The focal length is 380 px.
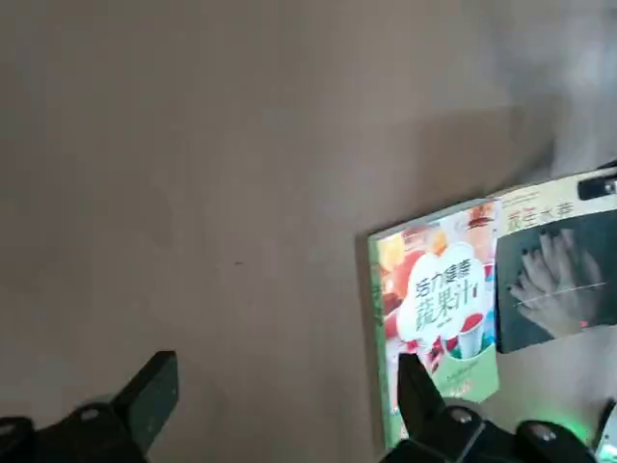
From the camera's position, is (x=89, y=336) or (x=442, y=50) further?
(x=442, y=50)

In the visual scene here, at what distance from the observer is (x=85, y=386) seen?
0.707ft

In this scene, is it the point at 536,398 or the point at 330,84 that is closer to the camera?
the point at 330,84

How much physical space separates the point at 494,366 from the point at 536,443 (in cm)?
42.3

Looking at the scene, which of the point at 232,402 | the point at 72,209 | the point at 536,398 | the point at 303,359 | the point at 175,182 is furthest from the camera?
the point at 536,398

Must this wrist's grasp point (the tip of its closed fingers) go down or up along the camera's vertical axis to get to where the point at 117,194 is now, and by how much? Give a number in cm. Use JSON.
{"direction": "up", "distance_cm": 7.5}

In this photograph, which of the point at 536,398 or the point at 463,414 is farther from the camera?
the point at 536,398

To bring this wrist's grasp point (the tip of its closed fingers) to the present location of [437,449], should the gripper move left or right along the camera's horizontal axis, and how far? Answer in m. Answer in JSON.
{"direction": "right", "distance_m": 0.035}

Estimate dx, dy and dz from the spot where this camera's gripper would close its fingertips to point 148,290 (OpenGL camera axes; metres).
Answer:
(-0.090, 0.018, -0.072)

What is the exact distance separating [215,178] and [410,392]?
176mm

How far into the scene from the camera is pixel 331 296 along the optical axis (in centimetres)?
31.1

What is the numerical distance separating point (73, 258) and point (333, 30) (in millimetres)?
230

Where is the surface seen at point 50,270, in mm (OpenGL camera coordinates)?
(-138, -18, -198)

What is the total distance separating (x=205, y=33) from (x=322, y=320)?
0.223 m

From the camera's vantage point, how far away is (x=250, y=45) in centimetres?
23.9

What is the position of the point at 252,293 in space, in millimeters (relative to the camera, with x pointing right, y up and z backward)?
(-42, -41, -269)

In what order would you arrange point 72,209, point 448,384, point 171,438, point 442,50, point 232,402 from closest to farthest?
point 72,209 < point 171,438 < point 232,402 < point 442,50 < point 448,384

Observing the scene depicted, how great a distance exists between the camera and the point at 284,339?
291mm

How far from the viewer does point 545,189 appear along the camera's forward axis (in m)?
0.427

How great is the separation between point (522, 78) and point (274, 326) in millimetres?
391

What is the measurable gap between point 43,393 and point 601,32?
2.385 feet

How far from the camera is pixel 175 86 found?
0.717ft

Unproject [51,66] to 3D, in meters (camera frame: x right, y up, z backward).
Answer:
(-0.129, 0.085, -0.185)

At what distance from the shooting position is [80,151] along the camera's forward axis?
0.646 ft

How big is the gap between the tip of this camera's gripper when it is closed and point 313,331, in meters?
0.153

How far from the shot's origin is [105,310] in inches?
8.49

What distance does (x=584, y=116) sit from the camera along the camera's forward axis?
1.729ft
